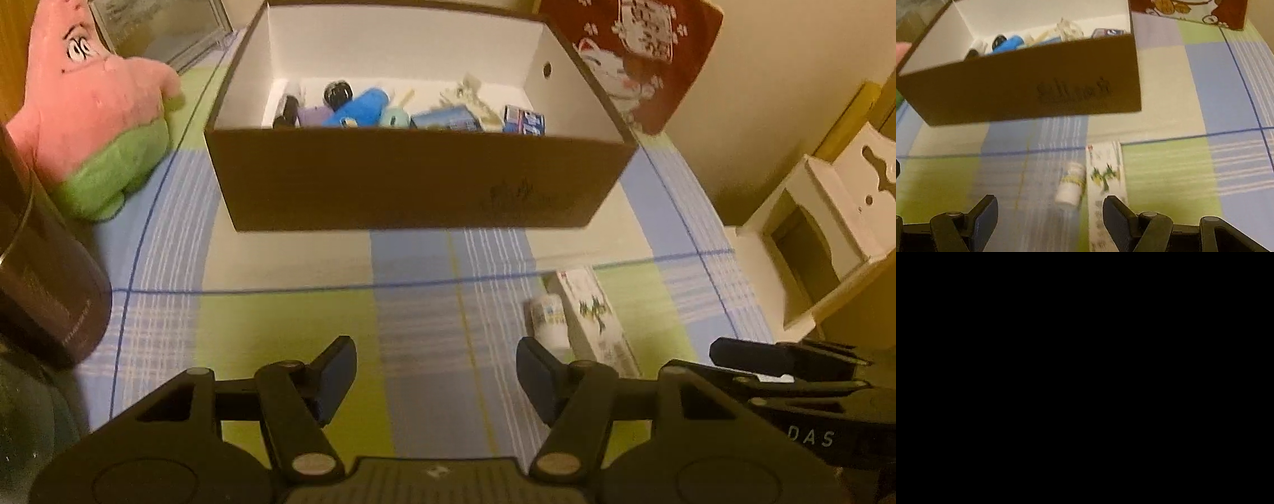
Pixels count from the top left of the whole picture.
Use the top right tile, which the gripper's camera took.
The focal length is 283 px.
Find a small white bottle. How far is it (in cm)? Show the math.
Pixel: (1071, 184)
Edge pixels: (1060, 180), (1084, 187)
Span in the image = √((1084 − 1060)² + (187 − 180)²) = 25 px
Actual span ≈ 2.7 cm
Distance = focal length × actual span / span in the image = 283 × 2.7 / 25 = 30.6 cm
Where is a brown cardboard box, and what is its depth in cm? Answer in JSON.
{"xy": [1021, 95], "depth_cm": 35.3}
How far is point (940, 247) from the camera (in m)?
0.07
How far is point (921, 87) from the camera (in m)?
0.37
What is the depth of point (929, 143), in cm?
42.9
